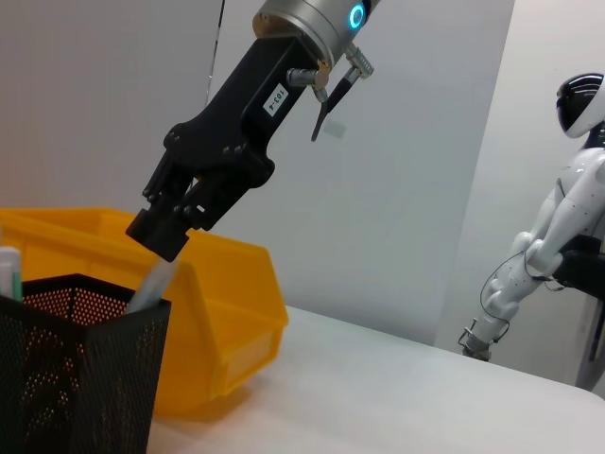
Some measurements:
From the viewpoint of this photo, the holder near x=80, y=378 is 11 inches away.
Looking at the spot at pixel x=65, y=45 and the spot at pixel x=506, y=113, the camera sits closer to the spot at pixel x=65, y=45.
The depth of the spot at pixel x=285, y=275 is 34 inches.
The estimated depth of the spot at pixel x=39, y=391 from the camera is 11 inches.
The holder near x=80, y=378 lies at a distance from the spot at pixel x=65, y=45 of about 29 inches.
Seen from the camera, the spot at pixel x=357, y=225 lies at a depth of 33 inches.
